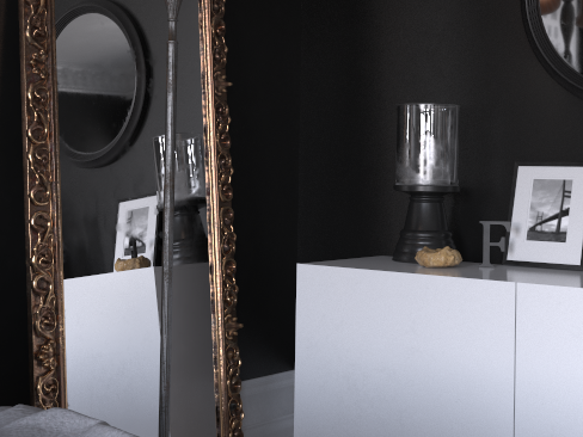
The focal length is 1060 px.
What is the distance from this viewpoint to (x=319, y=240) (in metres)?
4.80

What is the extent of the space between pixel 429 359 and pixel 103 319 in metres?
1.16

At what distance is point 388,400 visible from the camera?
378 cm

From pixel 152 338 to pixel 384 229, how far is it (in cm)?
115

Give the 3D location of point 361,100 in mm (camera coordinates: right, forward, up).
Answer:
(308, 4629, 518)

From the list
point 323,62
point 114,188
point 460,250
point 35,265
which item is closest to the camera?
point 35,265

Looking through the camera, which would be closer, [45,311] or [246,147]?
[45,311]

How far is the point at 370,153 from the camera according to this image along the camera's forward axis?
15.1 ft

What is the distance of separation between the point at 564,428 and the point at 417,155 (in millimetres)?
1230

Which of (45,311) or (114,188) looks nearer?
(45,311)

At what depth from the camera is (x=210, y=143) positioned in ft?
13.9

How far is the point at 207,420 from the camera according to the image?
13.8ft

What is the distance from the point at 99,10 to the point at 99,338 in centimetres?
118

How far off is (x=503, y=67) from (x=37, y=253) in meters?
1.93

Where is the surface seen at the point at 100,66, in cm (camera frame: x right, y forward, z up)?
(-69, 385, 55)

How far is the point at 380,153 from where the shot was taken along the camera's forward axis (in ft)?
15.0

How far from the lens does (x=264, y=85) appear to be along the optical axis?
4653 millimetres

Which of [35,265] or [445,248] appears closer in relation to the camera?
[35,265]

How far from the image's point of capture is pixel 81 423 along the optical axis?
231 centimetres

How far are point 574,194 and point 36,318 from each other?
1.98m

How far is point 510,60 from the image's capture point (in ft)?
13.6

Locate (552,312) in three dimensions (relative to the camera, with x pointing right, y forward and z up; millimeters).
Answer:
(832, 3366, -299)

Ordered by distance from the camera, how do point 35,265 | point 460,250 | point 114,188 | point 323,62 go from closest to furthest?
point 35,265 → point 114,188 → point 460,250 → point 323,62
